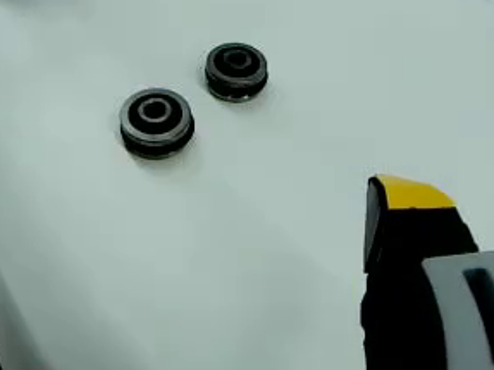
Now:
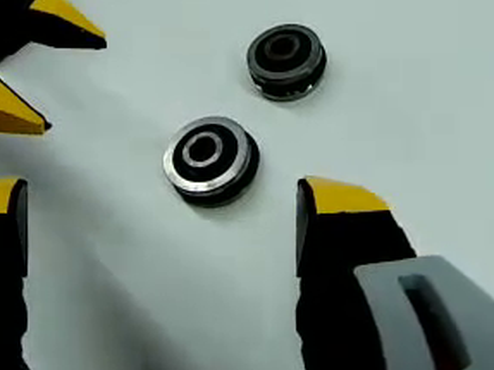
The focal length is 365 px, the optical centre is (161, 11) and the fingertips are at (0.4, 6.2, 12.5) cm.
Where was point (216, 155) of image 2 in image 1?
[163, 117]
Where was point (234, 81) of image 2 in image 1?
[190, 72]
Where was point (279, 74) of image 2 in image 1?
[228, 78]
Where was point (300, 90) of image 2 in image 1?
[239, 96]
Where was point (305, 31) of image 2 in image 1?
[258, 54]
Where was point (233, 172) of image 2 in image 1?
[172, 135]
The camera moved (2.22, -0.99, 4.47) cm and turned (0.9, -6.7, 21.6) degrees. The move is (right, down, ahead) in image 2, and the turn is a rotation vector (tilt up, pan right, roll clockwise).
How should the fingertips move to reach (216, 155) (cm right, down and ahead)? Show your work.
In image 1: (163, 117)
Lens distortion: too large to triangulate
Depth ≈ 14.9 cm
Right of the camera ≈ 2.4 cm
Down from the camera ≈ 6.3 cm
From the fingertips = (right, down, depth) − fingertips = (2.4, 6.3, 14.9) − (0.4, 6.2, 12.5) = (2.0, 0.1, 2.4) cm
Is that point where the fingertips would close? no
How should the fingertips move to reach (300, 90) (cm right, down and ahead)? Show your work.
In image 1: (239, 96)
Lens distortion: too large to triangulate
Depth ≈ 17.6 cm
Right of the camera ≈ 7.2 cm
Down from the camera ≈ 4.1 cm
From the fingertips = (right, down, depth) − fingertips = (7.2, 4.1, 17.6) − (0.4, 6.2, 12.5) = (6.8, -2.1, 5.1) cm
Is that point where the fingertips would close? no
